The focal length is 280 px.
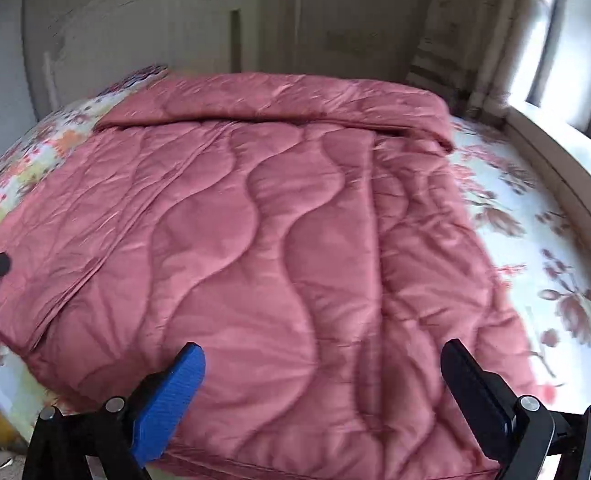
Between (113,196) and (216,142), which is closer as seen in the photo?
(113,196)

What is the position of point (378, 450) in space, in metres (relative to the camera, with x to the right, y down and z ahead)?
(0.034, 0.090, 0.092)

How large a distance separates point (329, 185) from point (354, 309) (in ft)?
0.360

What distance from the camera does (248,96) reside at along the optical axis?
32.5 cm

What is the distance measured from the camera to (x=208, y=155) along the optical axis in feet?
0.850

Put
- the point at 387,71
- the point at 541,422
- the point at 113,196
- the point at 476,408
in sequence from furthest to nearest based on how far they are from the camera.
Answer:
the point at 387,71
the point at 113,196
the point at 476,408
the point at 541,422

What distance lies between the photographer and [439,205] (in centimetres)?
19.6

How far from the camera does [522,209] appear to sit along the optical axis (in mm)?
247

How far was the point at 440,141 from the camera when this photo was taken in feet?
0.902

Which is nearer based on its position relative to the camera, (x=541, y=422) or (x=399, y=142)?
(x=541, y=422)

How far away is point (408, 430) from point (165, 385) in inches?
4.05

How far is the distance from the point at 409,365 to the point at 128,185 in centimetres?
26.6

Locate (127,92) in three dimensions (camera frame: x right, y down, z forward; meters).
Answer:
(-0.424, -0.372, 0.539)

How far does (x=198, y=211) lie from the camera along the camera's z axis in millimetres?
189

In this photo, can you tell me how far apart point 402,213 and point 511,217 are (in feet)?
0.507

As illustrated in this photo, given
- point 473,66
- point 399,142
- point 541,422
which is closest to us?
point 541,422

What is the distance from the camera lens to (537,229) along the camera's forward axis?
224mm

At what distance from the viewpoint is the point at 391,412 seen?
104 mm

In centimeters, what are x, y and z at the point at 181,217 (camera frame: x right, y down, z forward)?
(-8.0, -1.7, 18.6)

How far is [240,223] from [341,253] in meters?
0.068

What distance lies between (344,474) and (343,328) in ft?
0.234

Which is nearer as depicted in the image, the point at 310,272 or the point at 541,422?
the point at 541,422

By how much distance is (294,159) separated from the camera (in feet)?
0.823
